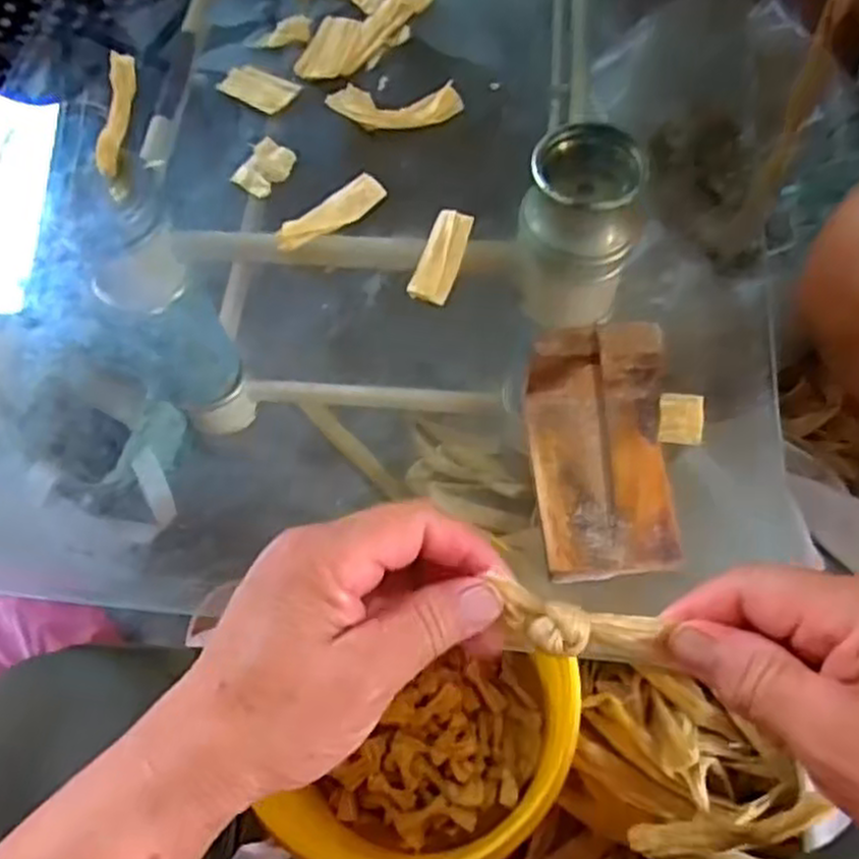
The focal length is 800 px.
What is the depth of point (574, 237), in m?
0.511
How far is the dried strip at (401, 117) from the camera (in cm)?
50.7
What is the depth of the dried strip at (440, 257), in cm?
45.8
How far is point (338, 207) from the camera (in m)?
0.471
